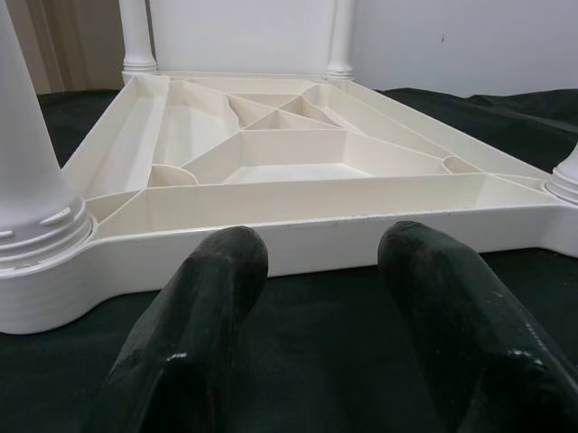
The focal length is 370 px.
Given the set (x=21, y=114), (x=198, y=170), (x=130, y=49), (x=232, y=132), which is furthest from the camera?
(x=130, y=49)

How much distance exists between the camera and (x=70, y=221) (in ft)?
0.478

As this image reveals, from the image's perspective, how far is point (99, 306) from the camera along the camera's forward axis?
0.546ft

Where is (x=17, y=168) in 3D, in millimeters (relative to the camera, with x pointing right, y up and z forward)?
(-97, 17, 129)

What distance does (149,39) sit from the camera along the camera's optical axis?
0.538 m

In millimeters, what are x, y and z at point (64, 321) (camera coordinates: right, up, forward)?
(-96, -44, 154)

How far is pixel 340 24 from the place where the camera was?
0.606 metres

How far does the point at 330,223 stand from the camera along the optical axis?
0.605 feet

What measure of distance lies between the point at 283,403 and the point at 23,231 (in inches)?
4.39

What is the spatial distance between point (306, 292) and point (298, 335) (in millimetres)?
26

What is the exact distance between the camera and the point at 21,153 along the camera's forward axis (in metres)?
0.129

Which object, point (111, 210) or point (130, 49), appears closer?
point (111, 210)

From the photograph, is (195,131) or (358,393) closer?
(358,393)

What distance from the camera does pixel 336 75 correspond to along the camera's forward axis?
0.633m

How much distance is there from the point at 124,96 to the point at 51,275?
1.063 ft

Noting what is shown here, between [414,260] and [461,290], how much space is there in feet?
0.051

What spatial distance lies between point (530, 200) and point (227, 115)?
29.2 cm

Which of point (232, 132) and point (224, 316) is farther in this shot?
point (232, 132)

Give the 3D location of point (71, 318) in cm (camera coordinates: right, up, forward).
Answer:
(-9.4, -4.4, 15.6)

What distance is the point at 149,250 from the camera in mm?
165

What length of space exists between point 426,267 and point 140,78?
54.8 centimetres

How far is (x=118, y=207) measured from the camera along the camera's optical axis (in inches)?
7.26

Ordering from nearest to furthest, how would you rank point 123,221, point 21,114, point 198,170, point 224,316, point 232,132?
point 224,316
point 21,114
point 123,221
point 198,170
point 232,132
